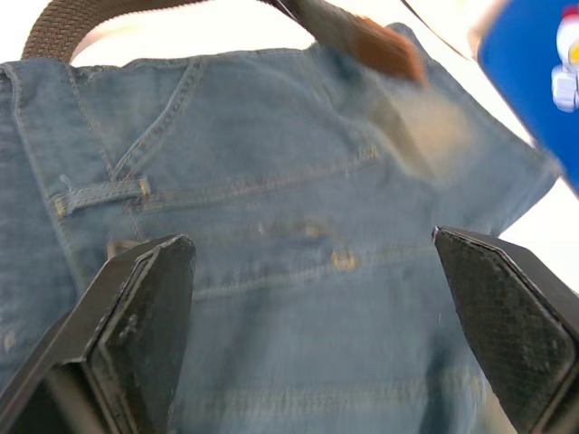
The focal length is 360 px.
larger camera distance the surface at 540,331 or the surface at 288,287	The surface at 288,287
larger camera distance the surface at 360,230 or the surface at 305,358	The surface at 360,230
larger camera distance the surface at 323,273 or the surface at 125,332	The surface at 323,273
